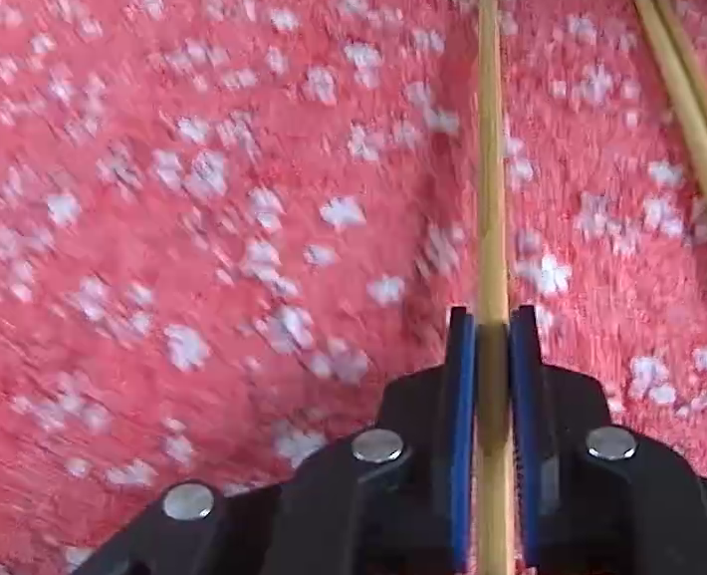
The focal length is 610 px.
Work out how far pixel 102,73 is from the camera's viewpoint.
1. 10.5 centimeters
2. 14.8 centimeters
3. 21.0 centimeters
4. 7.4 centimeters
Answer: 3
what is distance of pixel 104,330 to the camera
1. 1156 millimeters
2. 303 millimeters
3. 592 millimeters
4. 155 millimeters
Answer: 4
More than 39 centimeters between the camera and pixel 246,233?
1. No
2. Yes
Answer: 1
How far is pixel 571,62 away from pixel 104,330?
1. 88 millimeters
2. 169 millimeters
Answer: 2
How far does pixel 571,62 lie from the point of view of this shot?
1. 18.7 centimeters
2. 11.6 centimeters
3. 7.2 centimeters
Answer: 1
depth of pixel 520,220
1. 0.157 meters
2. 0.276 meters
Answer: 1
